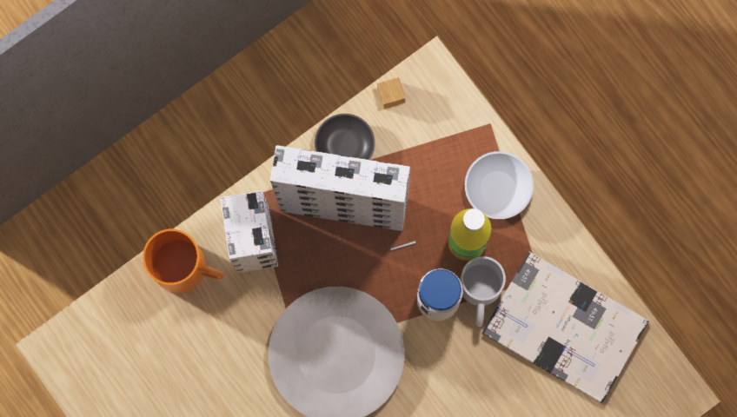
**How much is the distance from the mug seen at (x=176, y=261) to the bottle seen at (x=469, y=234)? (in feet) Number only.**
1.6

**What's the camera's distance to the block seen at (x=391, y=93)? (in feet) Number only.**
9.7

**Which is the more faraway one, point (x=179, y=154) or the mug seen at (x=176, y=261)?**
point (x=179, y=154)

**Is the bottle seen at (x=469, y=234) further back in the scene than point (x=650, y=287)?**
No.

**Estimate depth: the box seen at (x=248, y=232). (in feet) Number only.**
9.1

